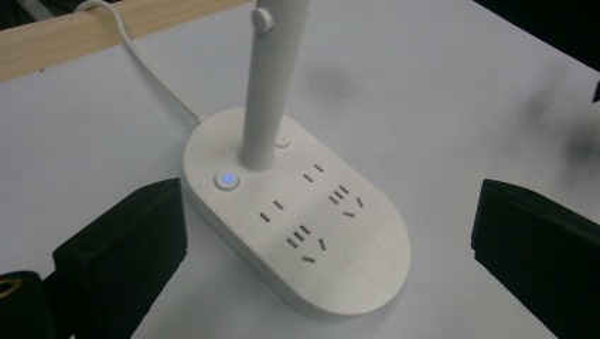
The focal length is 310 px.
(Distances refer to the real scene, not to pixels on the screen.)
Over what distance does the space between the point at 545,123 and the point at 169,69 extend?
43.4cm

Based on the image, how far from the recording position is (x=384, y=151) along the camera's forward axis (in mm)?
292

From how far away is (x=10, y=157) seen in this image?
215 millimetres

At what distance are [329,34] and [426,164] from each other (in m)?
0.200

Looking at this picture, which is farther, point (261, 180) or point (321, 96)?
point (321, 96)

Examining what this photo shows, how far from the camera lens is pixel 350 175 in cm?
23.0

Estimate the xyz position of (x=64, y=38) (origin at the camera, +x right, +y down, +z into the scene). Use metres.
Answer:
(-0.243, -0.135, 0.313)

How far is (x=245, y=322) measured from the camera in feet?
0.624

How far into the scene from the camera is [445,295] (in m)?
0.227

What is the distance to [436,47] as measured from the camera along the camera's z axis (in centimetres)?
41.2

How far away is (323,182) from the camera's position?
0.725 ft

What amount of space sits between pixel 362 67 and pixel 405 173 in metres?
0.144

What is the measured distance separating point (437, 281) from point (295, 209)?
126 mm

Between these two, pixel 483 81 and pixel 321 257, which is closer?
pixel 321 257

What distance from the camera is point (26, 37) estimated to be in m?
0.306

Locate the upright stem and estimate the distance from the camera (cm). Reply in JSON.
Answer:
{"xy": [272, 78], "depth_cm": 14.8}

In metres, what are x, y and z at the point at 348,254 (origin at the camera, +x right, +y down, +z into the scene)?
(0.031, 0.054, 0.196)

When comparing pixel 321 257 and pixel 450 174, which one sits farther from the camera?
pixel 450 174
